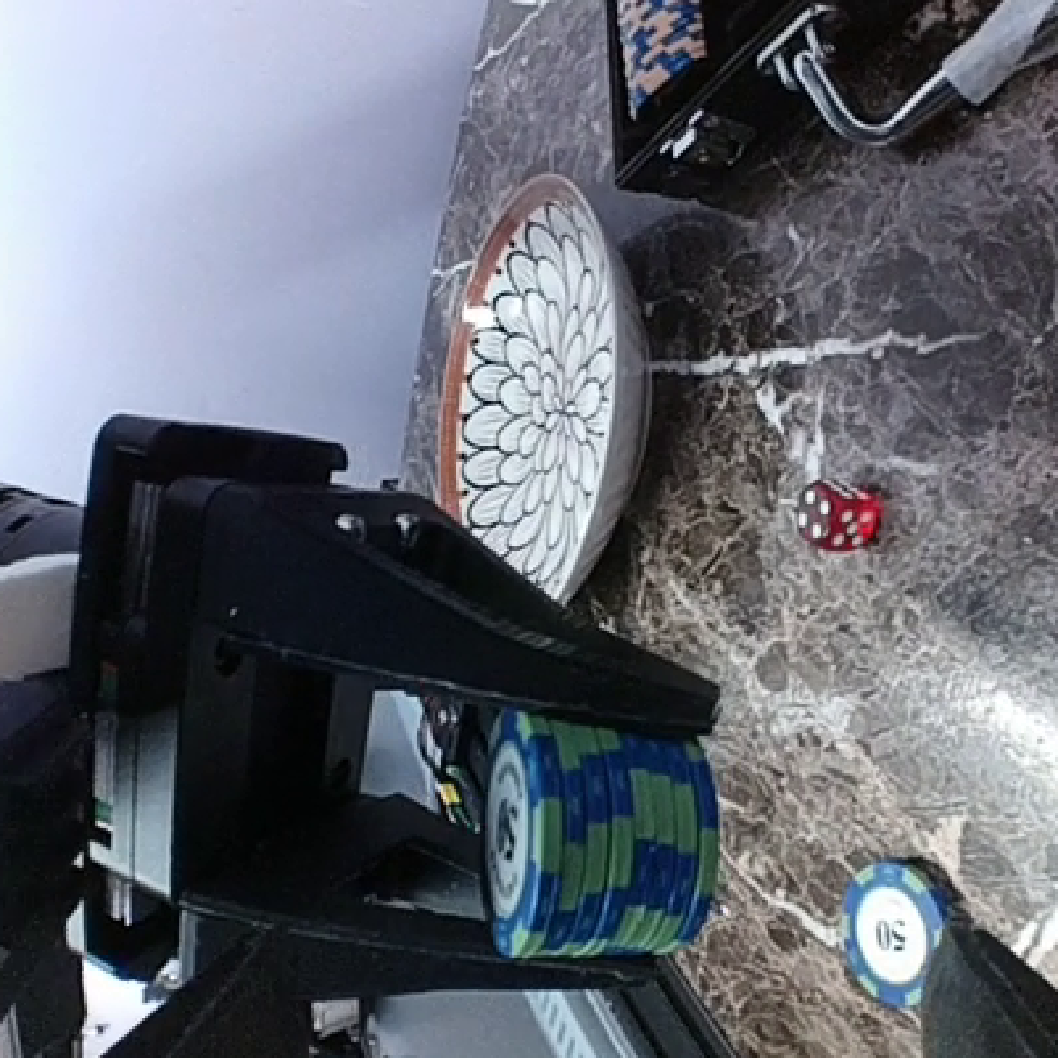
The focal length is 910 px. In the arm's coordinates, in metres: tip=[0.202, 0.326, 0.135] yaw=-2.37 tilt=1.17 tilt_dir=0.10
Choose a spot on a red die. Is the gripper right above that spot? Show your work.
Red die: pixel (837, 515)
Going straight down, the gripper lands at: (614, 989)
Gap right in the picture ≈ -0.085 m (measured in the arm's xy plane; from this camera angle, the point appears right of the landing spot)
Gap up in the picture ≈ 0.077 m
Picture right, in the arm's axes = (cos(yaw), sin(yaw)) = (cos(-2.37), sin(-2.37)) = (-0.717, -0.697)
Picture up, in the arm's axes = (-sin(yaw), cos(yaw)) = (0.697, -0.717)
Move = gap right × picture right + gap up × picture up = -0.085 × (-0.717, -0.697) + 0.077 × (0.697, -0.717) = (0.115, 0.004) m
Target = tip + move = (0.202, 0.326) + (0.115, 0.004) = (0.317, 0.330) m
Length of the move = √(0.115² + 0.004²) = 0.115 m
Lined up (within 0.02 m)? 0.115 ≥ 0.02, so no
